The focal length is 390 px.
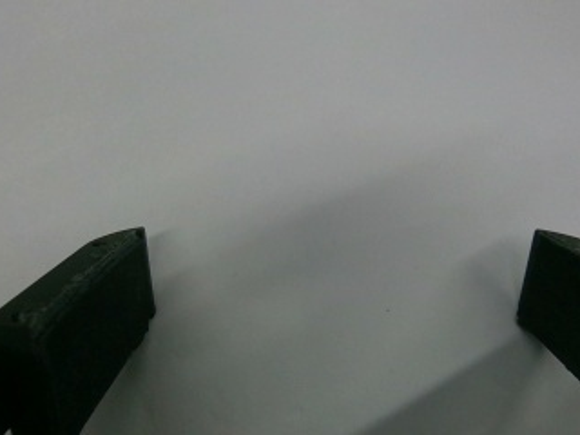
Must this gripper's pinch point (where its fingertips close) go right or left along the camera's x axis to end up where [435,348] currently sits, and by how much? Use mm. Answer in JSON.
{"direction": "right", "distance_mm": 23}

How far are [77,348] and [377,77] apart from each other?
0.121 m

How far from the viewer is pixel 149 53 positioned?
148mm

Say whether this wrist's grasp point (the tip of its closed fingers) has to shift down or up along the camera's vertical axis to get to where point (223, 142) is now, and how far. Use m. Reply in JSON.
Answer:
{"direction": "up", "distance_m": 0.032}

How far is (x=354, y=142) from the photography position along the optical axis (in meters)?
0.125

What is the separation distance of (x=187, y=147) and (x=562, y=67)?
0.134 meters

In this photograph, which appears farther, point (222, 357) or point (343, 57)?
point (343, 57)

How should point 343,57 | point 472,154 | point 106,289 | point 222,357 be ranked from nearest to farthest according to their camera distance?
point 106,289 < point 222,357 < point 472,154 < point 343,57

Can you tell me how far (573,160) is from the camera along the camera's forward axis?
119 mm

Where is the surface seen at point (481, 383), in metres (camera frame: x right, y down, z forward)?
(0.046, 0.040, 0.092)

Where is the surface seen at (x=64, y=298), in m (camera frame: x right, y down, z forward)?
(-0.035, 0.013, 0.062)

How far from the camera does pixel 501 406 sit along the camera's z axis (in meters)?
0.090

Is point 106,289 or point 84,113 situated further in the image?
point 84,113

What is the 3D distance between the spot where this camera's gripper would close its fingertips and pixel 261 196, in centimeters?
2.6

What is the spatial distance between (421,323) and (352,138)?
60 mm

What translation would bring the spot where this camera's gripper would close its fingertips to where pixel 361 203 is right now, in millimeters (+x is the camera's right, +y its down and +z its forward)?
(8, -12, 2)

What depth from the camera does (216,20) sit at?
0.154m

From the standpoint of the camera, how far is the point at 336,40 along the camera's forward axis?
147mm

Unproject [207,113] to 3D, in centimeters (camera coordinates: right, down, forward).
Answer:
(-2.8, -3.5, 13.3)

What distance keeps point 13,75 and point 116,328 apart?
0.401 feet

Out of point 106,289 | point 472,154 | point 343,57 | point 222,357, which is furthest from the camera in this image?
point 343,57

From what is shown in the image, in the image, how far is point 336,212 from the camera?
0.114 meters

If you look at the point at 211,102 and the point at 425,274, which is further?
the point at 211,102

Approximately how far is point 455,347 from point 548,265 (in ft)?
0.108

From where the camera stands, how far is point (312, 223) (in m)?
0.113

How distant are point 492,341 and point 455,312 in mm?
11

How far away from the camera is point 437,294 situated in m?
0.102
